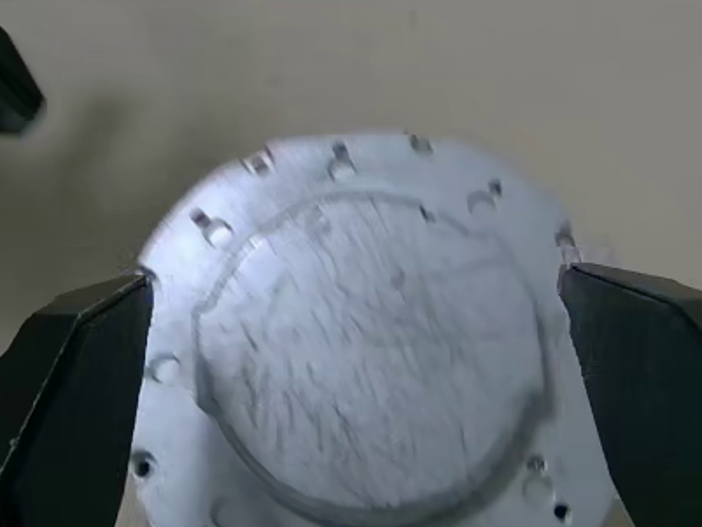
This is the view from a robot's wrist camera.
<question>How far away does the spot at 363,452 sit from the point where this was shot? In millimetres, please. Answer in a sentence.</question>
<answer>The depth of the spot at 363,452 is 106 millimetres.</answer>
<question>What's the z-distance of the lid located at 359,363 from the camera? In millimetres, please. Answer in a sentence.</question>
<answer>The z-distance from the camera to the lid located at 359,363 is 110 millimetres.</answer>
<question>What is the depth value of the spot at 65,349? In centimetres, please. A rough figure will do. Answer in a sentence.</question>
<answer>The spot at 65,349 has a depth from the camera of 7 centimetres.</answer>
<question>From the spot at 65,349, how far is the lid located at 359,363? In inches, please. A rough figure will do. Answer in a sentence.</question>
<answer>Going straight from the spot at 65,349 to the lid located at 359,363 covers 2 inches.</answer>
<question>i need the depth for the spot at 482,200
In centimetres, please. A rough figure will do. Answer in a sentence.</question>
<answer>From the viewpoint of this photo, the spot at 482,200 is 12 centimetres away.</answer>
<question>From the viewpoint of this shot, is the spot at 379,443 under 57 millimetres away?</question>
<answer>no</answer>
